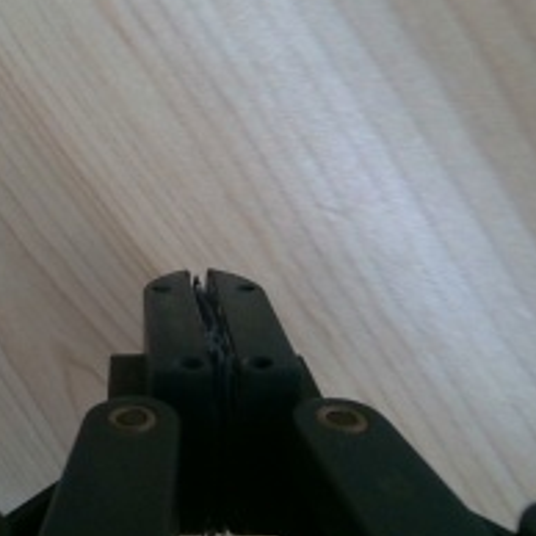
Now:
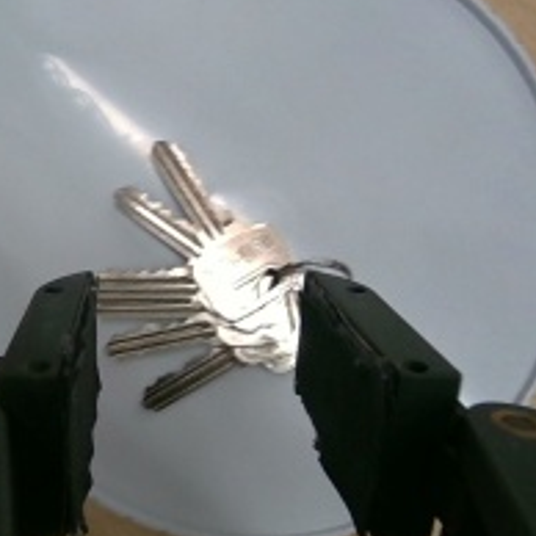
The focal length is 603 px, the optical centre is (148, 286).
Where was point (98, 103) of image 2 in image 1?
out of view
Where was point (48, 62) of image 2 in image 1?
out of view
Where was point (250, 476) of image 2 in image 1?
out of view
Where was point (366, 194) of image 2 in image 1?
out of view
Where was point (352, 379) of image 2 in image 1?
on the gripper
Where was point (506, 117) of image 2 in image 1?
out of view
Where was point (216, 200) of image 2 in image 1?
out of view
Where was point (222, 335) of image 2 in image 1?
out of view
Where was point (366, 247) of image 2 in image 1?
out of view
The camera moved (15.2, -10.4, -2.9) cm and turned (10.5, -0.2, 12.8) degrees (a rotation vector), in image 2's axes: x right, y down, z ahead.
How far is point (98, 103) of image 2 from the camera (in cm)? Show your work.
Same point in image 1: out of view, so can't triangulate
Estimated depth ≈ 16.9 cm
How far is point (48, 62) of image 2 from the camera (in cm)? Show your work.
Same point in image 1: out of view, so can't triangulate
Estimated depth ≈ 16.9 cm
